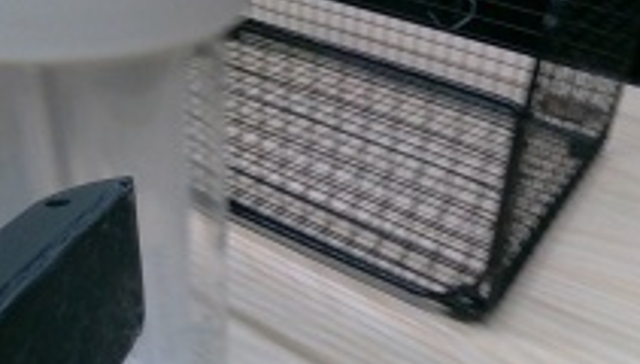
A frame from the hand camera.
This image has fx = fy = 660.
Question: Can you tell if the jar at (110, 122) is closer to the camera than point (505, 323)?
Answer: Yes

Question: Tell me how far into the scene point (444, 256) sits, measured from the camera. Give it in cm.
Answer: That's 31.7 centimeters.

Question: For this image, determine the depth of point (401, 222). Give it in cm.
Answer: Roughly 34.0 centimeters from the viewpoint.

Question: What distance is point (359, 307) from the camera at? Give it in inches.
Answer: Its depth is about 11.3 inches.

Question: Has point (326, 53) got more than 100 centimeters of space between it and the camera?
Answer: No

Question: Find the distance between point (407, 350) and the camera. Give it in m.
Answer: Somewhere near 0.268 meters.

